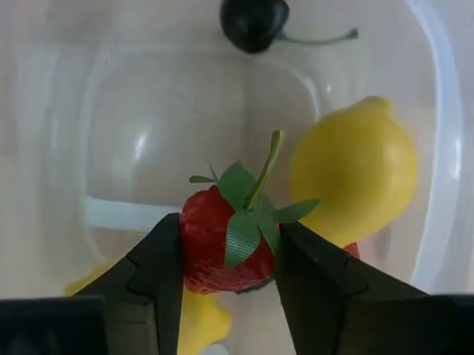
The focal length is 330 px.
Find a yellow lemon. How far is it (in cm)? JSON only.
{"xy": [357, 173], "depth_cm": 11.5}
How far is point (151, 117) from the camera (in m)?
0.145
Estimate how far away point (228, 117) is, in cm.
14.8
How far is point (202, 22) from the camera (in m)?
0.142
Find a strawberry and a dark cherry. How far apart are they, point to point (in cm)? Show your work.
Strawberry: at (220, 245), depth ≈ 9.1 cm
Dark cherry: at (255, 17), depth ≈ 12.5 cm
Difference in the image plane ≈ 8.0 cm
Depth difference = 12.5 - 9.1 = 3.4 cm
Total distance = √(difference in the image plane² + depth difference²) = √(8.0² + 3.4²) = 8.7 cm
